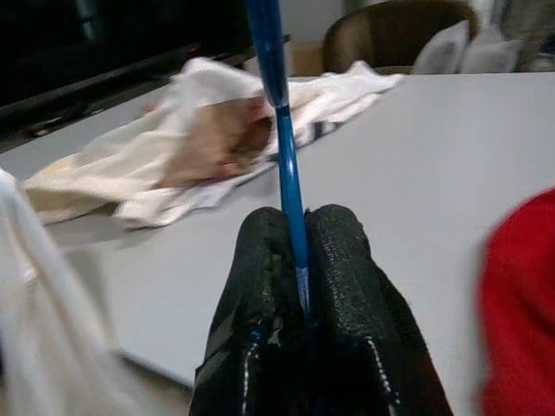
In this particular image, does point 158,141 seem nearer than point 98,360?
No

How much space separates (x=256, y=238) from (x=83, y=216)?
36.8cm

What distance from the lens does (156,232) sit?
0.348m

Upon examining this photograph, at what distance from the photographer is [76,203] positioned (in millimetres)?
382

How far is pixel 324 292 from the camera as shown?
0.213 ft

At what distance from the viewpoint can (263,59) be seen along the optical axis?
0.296 ft

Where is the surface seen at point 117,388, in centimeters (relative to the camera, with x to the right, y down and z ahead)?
(-9.2, 10.3, 21.5)

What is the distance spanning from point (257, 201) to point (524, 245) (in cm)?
22.6

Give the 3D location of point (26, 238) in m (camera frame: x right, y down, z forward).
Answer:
(-0.149, 0.018, 0.221)

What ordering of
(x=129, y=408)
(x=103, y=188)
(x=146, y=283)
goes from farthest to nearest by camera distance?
1. (x=103, y=188)
2. (x=146, y=283)
3. (x=129, y=408)

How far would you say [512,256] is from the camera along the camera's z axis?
249mm

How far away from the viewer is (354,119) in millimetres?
540

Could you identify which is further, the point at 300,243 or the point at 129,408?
the point at 129,408

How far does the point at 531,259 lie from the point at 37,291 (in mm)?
308

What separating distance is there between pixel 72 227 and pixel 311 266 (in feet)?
1.194

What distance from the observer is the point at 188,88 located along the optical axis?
1.303 ft

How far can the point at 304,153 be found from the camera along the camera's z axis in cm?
46.1

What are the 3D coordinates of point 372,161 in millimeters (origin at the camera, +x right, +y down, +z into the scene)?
(107, -53, 423)

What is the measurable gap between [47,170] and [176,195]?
0.468 ft

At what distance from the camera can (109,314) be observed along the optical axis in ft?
0.860

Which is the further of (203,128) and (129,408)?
(203,128)

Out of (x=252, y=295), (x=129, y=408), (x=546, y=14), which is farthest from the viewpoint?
(x=546, y=14)

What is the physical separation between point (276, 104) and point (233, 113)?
0.976 feet
